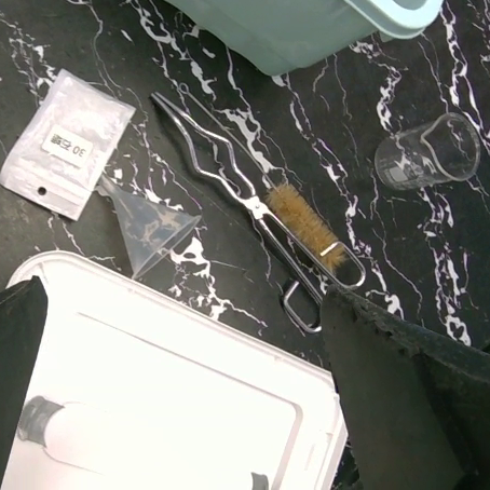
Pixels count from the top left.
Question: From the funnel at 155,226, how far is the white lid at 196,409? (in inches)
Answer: 5.5 in

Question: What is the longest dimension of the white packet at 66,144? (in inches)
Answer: 3.7 in

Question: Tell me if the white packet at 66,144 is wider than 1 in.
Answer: yes

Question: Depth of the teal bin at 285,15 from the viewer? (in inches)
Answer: 12.1 in

